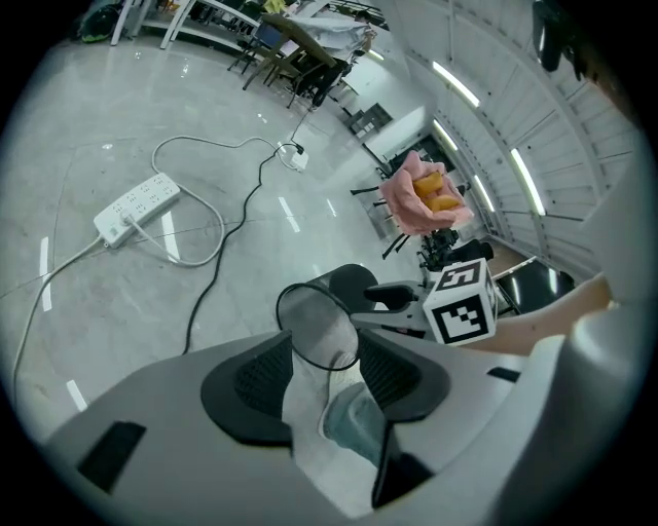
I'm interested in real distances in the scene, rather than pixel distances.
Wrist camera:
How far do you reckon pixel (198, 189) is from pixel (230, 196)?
10.3cm.
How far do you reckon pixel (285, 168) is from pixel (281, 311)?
67.9cm.
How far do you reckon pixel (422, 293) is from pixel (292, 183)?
72.2cm.
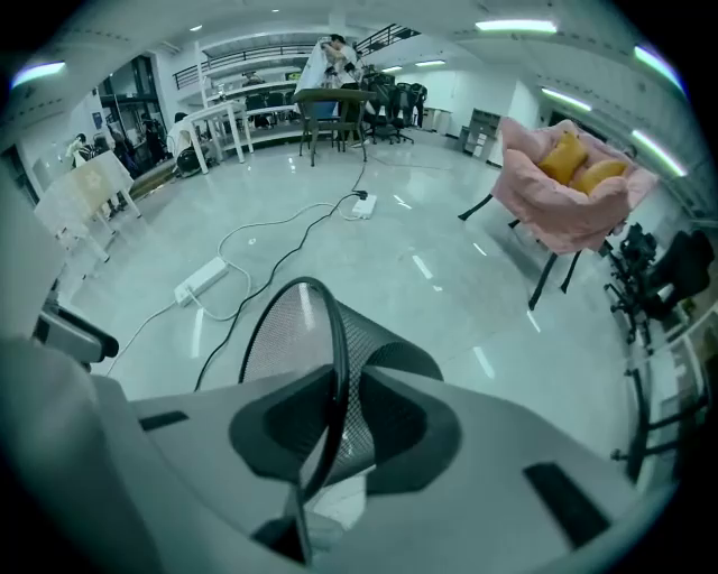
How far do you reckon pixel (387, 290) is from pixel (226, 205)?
109.1cm.
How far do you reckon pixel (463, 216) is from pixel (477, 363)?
81.2cm.
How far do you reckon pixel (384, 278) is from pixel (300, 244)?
34.8cm.
